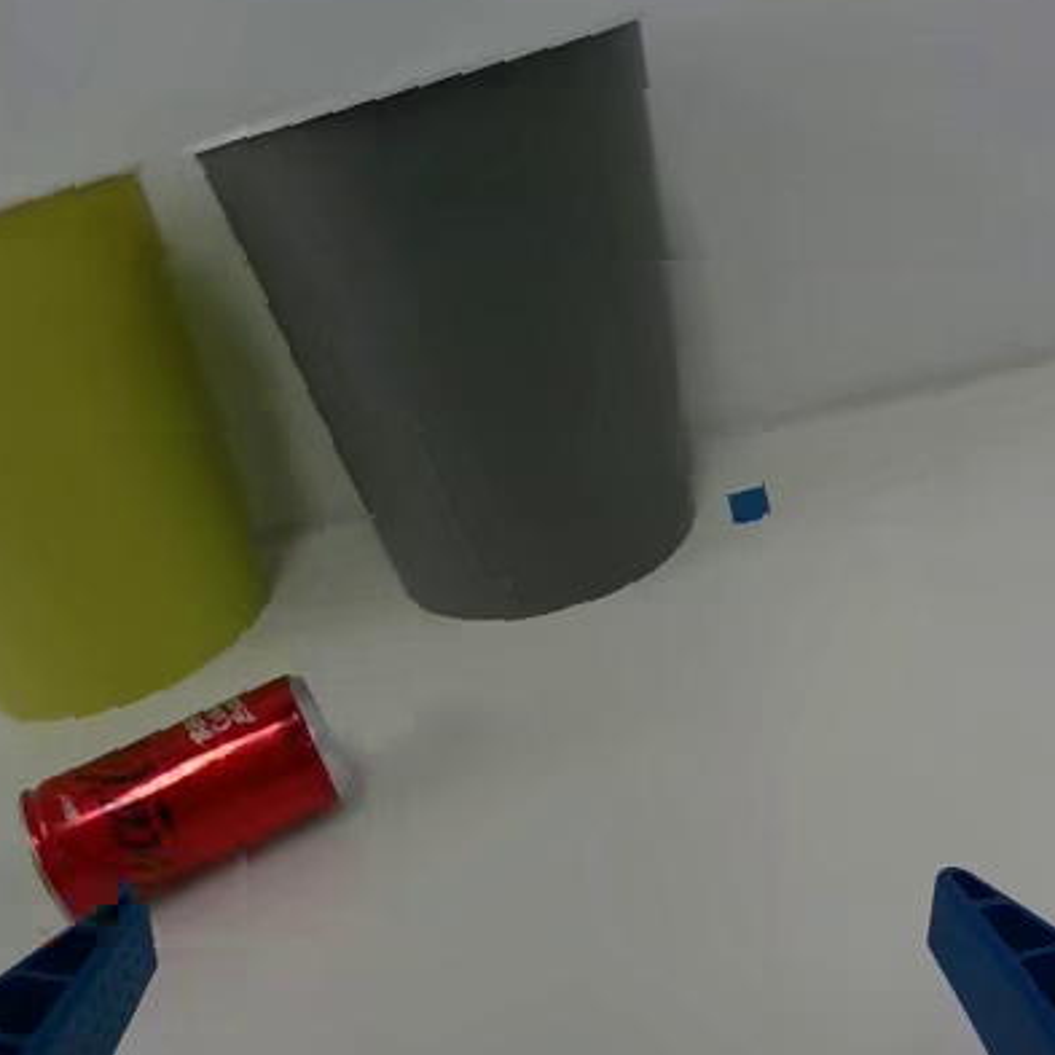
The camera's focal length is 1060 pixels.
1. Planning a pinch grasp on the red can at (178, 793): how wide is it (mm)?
My estimate is 51 millimetres.
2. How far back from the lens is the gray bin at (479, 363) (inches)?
Maybe 16.7 inches.
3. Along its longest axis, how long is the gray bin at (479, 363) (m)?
It measures roughly 0.283 metres.
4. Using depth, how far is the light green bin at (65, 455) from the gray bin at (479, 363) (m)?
Approximately 0.189 metres.
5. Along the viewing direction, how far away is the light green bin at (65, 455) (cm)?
45.9 centimetres, roughly.
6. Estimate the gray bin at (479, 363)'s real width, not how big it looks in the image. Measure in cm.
It measures about 17.1 centimetres.
